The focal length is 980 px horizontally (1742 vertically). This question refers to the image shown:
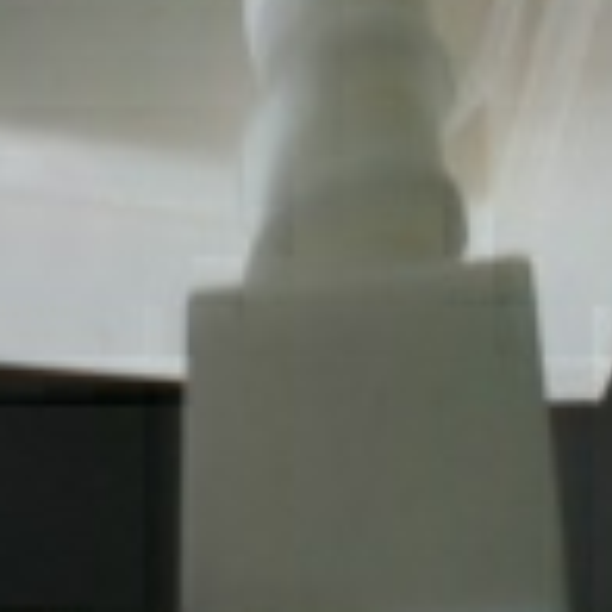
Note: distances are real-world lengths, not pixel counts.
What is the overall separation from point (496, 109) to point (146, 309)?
1.99 inches

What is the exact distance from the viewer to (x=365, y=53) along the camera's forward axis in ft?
0.290

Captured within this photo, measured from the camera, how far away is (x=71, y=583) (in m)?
0.221

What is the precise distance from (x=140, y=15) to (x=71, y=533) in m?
0.096

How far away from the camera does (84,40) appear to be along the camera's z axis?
5.15 inches

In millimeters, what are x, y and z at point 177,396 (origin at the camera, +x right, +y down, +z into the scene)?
(-25, 10, 195)

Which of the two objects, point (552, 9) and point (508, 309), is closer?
point (508, 309)

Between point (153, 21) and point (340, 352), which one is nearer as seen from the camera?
point (340, 352)

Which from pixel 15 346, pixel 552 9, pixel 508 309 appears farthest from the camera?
pixel 15 346

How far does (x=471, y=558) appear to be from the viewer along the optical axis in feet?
0.249

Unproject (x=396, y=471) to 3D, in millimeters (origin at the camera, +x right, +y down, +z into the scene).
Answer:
(7, 7, 77)

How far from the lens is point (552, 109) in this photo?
0.126 m

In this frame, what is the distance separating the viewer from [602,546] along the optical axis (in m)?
0.228

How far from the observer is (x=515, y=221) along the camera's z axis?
135 mm

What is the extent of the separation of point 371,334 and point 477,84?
0.156 ft

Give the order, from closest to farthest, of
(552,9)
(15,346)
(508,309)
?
(508,309) < (552,9) < (15,346)

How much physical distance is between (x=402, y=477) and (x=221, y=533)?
1.4cm

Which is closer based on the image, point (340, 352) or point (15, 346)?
point (340, 352)

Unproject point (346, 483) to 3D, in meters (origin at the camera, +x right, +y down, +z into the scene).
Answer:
(0.003, 0.008, 0.077)

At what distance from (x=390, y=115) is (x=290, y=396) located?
18mm

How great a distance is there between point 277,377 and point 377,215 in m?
0.012

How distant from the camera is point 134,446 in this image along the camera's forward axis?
20.1 centimetres

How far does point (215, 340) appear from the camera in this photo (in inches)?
3.17
